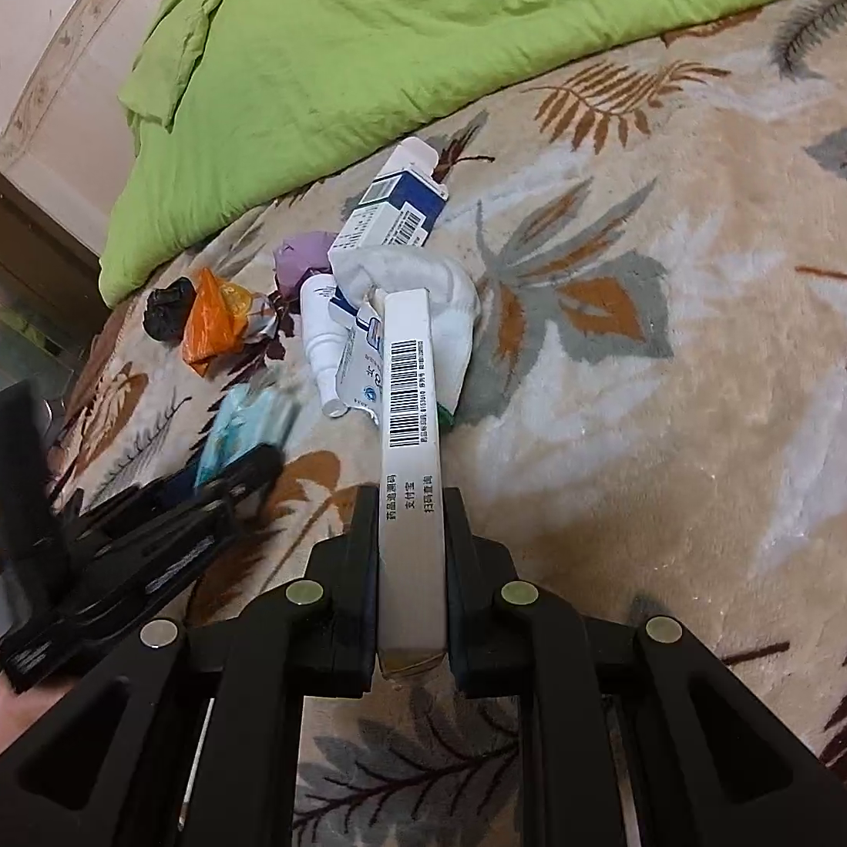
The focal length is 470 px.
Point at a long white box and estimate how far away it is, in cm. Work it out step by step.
Location: (411, 462)
Endpoints: (379, 483), (441, 482)
Size in pixels = √((441 − 379)² + (483 − 482)²) = 62 px
Actual size ≈ 1.4 cm
Depth = focal length × actual size / size in pixels = 470 × 1.4 / 62 = 10.6 cm
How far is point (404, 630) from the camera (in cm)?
8.7
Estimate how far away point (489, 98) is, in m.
0.38
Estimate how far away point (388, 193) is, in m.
0.29
